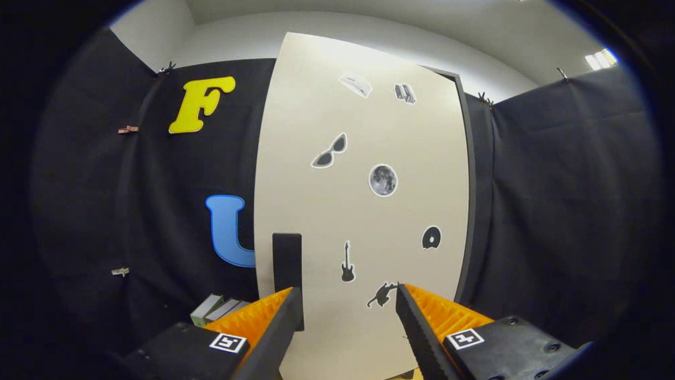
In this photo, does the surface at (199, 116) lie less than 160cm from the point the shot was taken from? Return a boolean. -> True
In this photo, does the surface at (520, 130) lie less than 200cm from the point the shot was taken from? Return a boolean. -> True
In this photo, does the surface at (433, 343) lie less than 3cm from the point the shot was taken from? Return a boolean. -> False
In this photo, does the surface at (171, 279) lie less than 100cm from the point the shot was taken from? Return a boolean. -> True
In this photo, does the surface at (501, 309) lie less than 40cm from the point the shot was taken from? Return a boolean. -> False
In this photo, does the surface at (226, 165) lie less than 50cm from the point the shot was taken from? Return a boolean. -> False
